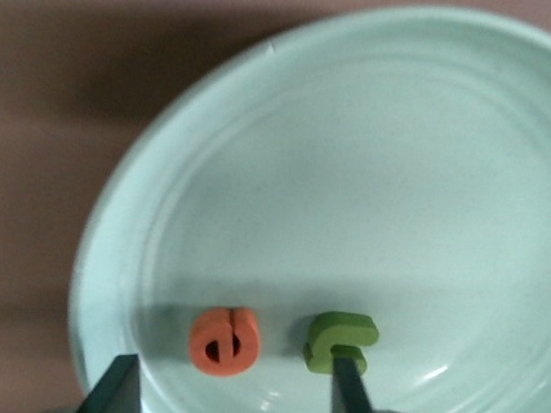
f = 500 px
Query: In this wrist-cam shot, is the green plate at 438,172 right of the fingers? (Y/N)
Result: Y
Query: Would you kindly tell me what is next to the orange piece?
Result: A small green piece shaped like a letter or number is next to it.
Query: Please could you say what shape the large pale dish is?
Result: Round
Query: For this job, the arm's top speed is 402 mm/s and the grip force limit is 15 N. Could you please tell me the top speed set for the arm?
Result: 402 mm/s
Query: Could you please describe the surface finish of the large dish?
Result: Smooth and slightly shiny
